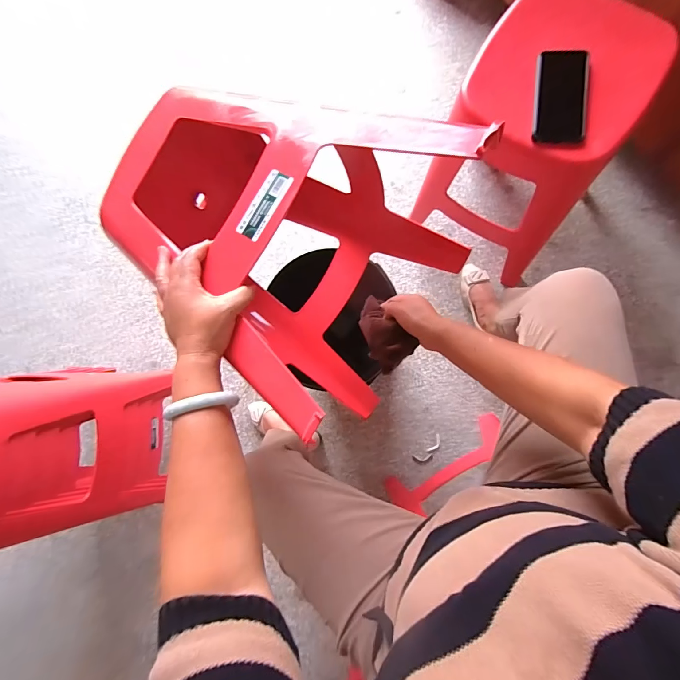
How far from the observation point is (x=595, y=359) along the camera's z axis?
53.4 centimetres

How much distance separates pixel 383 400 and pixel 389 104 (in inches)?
38.28

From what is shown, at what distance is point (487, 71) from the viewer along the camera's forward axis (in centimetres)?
61.0

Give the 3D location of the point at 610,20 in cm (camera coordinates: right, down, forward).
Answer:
(43.7, -51.6, 56.4)

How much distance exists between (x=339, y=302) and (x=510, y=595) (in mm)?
567

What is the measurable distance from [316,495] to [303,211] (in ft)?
1.747

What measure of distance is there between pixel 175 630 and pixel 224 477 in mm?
110

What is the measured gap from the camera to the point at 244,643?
23.8 cm

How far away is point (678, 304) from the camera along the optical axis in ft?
3.057

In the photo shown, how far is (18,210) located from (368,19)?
1451 mm

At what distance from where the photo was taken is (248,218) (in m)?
0.411

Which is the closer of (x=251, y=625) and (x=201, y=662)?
(x=201, y=662)

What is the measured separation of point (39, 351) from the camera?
121.2 cm

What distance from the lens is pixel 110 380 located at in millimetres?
861

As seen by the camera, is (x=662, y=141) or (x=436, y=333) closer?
(x=436, y=333)

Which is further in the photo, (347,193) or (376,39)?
(376,39)

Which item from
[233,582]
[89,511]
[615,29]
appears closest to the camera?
[233,582]

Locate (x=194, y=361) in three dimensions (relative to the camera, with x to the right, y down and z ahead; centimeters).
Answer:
(-15.1, 2.2, 36.0)

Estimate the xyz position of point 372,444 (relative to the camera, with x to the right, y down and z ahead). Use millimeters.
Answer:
(96, 307, 1019)

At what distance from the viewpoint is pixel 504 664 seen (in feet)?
0.674

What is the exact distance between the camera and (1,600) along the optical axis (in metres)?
1.244

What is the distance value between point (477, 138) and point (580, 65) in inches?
17.57

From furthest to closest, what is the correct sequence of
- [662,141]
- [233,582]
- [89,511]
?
[662,141]
[89,511]
[233,582]
